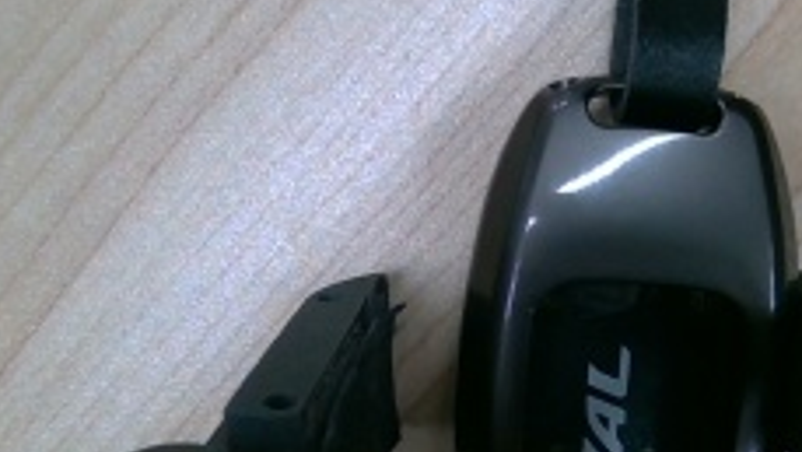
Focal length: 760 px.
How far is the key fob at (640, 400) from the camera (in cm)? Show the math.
True span ≈ 3.4 cm
Opposite edges: (460, 384), (764, 411)
Span in pixels = √((764 - 460)² + (411 - 384)²) = 305 px
Depth = focal length × true span / span in pixels = 760 × 3.4 / 305 = 8.5 cm
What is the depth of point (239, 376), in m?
0.108
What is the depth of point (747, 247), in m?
0.081
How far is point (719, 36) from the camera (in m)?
0.080
